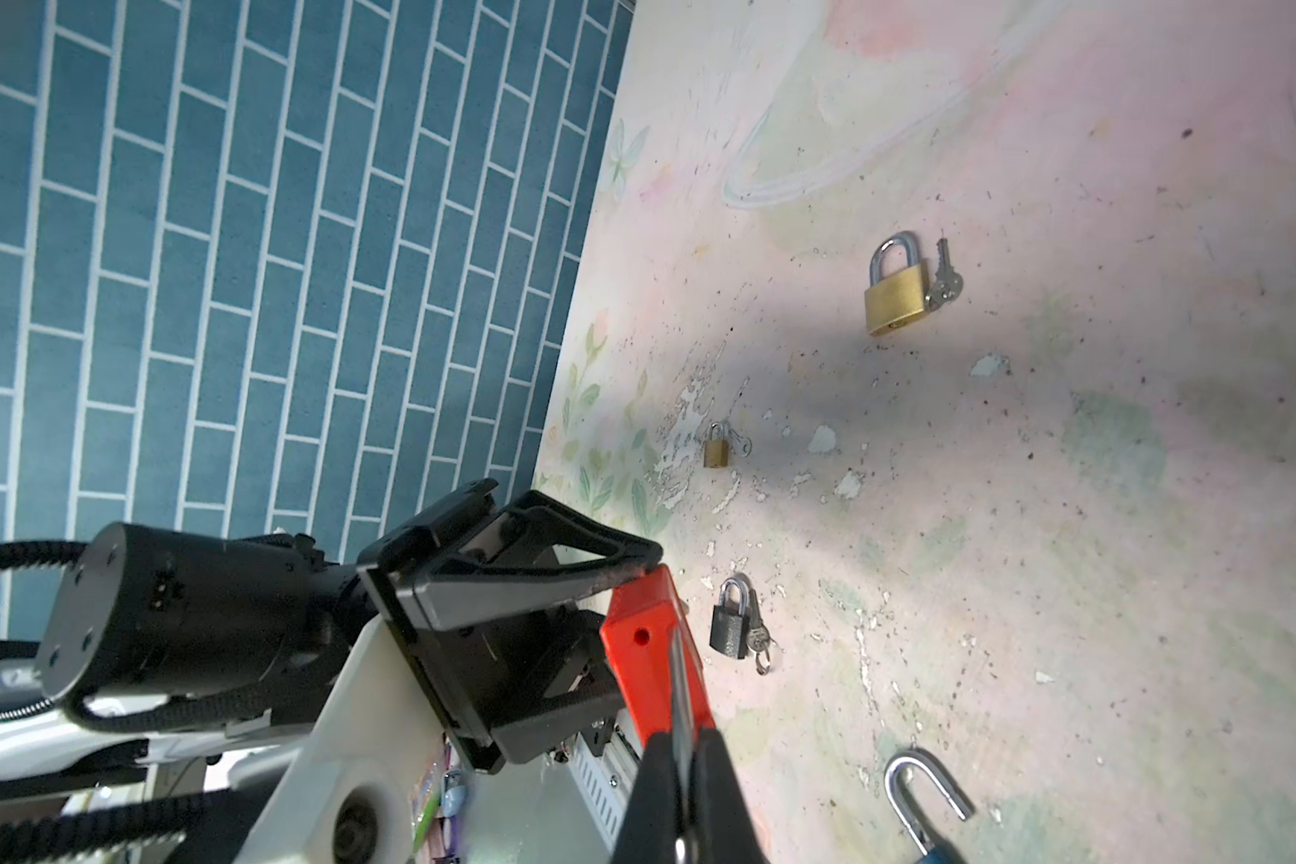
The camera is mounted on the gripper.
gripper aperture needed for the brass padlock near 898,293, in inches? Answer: About 1.1 inches.
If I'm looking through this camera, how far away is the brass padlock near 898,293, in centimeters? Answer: Depth: 28.6 centimeters.
